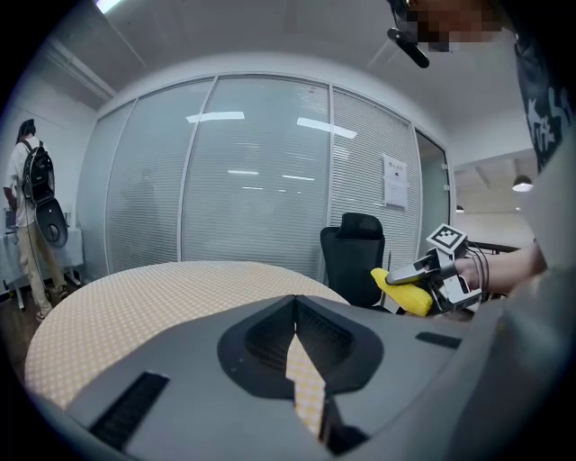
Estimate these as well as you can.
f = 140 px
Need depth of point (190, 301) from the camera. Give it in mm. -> 351 millimetres.
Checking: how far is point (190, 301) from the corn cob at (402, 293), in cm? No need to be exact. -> 56 centimetres.
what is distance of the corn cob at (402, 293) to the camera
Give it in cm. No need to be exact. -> 20 centimetres.
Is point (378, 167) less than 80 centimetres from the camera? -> No.
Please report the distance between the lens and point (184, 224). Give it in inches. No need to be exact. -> 33 inches.
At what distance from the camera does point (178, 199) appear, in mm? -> 824 millimetres.
